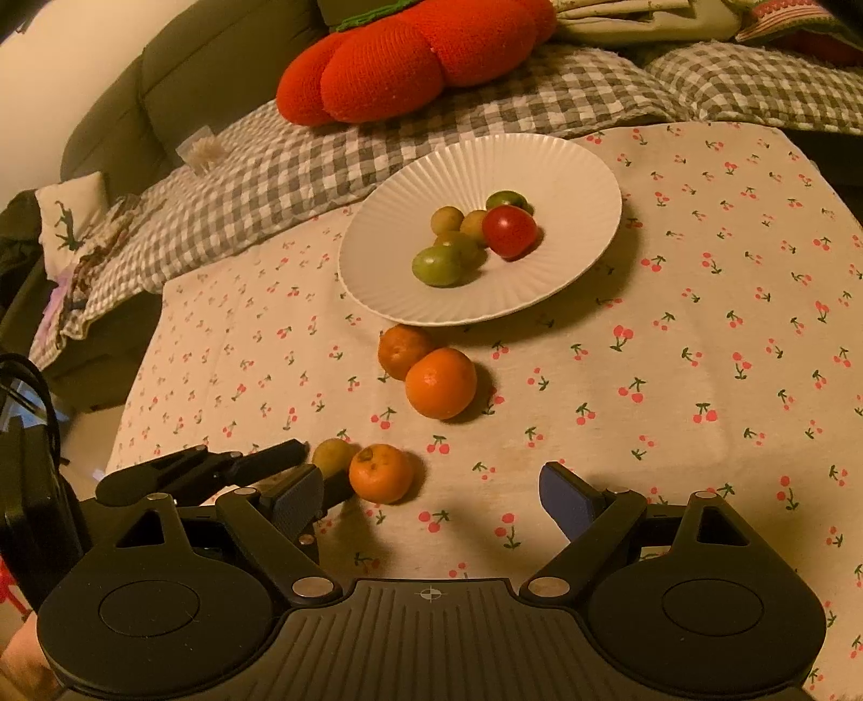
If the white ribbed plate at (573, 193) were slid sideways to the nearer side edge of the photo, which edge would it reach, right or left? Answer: right
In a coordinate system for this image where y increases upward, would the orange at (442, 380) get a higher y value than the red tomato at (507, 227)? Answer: no
